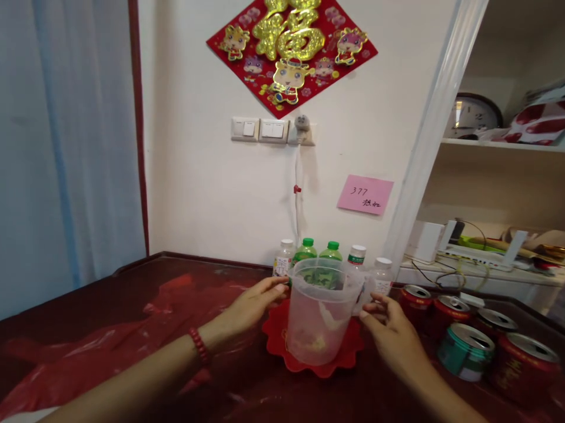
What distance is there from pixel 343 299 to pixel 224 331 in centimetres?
16.8

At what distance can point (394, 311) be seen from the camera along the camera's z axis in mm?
267

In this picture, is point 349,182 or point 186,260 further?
point 186,260

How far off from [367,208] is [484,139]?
0.40m

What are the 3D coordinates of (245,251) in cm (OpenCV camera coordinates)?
(-13.0, 19.0, 67.9)

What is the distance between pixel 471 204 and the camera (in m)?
1.11

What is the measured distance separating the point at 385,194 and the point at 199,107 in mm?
663

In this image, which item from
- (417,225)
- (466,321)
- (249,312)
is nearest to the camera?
(249,312)

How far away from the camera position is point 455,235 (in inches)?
31.51

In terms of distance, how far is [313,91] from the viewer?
1.638 feet

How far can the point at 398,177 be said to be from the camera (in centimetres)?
52.1

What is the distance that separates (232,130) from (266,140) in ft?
0.36

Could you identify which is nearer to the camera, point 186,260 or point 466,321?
point 466,321

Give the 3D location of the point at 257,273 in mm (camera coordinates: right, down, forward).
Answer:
(-81, 279, 646)

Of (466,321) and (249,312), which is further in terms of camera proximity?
(466,321)

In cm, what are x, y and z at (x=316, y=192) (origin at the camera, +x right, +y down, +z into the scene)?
(11.0, -8.1, 57.3)

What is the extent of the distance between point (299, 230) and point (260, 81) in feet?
1.90

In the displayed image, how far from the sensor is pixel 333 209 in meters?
0.57

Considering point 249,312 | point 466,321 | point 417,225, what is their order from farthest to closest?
1. point 417,225
2. point 466,321
3. point 249,312

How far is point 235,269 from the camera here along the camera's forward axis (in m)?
0.66

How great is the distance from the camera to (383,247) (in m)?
0.56

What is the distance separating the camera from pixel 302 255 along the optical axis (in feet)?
1.80

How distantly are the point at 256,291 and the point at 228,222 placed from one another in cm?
41.1
